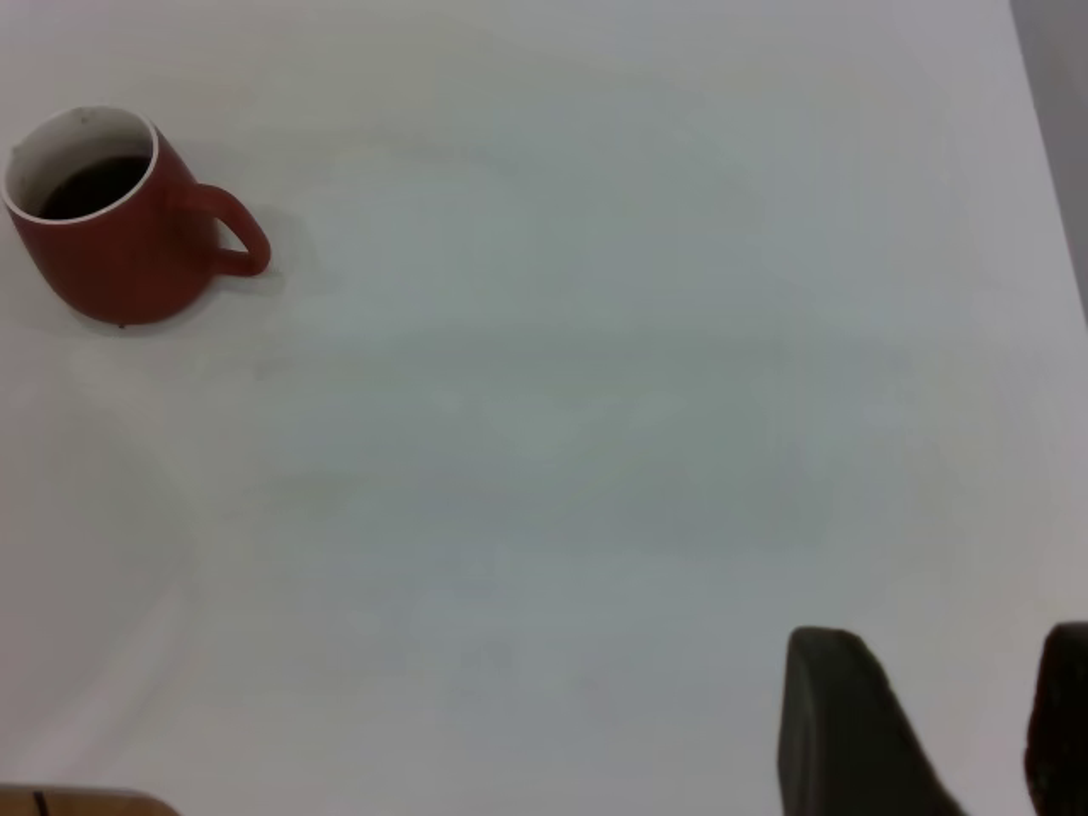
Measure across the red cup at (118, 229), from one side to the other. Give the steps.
Physical span ≈ 9.5 cm
Edges: (56, 292), (184, 163)
Span in the image = √((184 - 56)² + (292 - 163)²) = 182 px
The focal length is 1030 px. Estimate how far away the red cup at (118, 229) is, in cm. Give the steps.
Depth = focal length × physical span / span in the image = 1030 × 9.5 / 182 = 53.8 cm
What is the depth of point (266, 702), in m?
0.467
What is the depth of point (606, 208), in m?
0.599
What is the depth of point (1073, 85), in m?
0.736
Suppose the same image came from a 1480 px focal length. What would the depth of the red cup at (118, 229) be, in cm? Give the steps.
Depth = focal length × physical span / span in the image = 1480 × 9.5 / 182 = 77.3 cm
